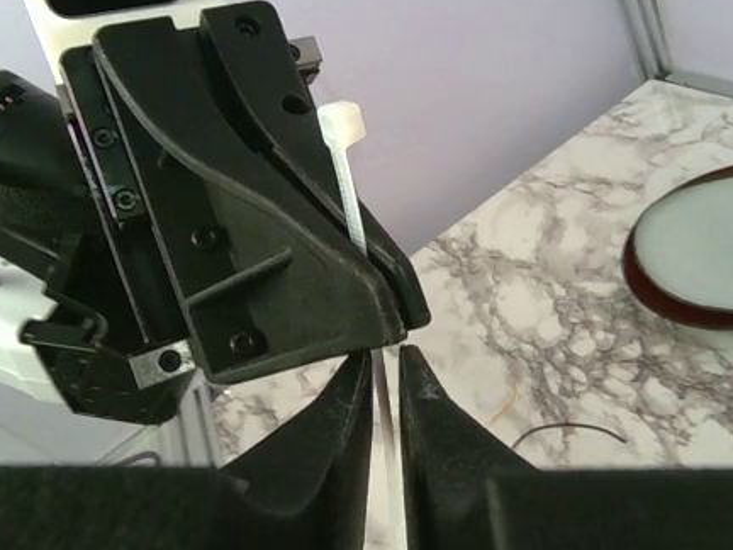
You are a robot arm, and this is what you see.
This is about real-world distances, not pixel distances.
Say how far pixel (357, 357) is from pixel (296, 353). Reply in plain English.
Somewhere around 1.6 centimeters.
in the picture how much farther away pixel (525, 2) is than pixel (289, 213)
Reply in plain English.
Around 65.9 centimeters, I think.
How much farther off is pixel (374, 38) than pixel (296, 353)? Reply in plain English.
Something like 60.4 centimeters.
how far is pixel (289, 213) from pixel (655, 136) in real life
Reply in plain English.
The distance is about 72.7 centimeters.
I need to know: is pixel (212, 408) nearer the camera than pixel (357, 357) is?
No.
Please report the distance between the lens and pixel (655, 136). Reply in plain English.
I'd estimate 75.1 centimeters.
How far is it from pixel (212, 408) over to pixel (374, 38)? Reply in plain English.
Roughly 47.7 centimeters.
